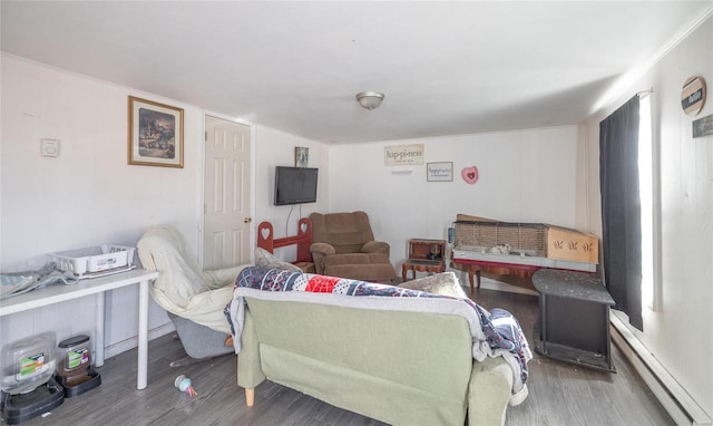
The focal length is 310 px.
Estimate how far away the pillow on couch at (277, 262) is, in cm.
226.4
